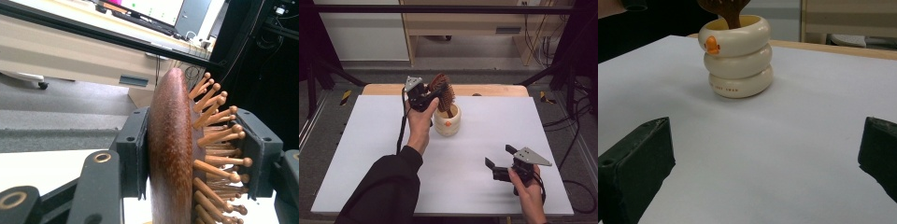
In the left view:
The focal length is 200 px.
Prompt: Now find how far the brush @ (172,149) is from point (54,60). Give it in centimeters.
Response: The distance is about 130.1 cm.

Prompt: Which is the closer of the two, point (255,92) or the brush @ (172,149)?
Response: Going with the brush @ (172,149).

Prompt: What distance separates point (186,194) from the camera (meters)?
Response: That's 0.070 m.

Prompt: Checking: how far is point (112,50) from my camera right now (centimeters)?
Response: Approximately 128.8 cm.

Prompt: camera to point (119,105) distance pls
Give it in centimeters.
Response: I'd estimate 187.9 cm.

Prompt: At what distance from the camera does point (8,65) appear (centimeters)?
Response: Close to 114.8 cm.

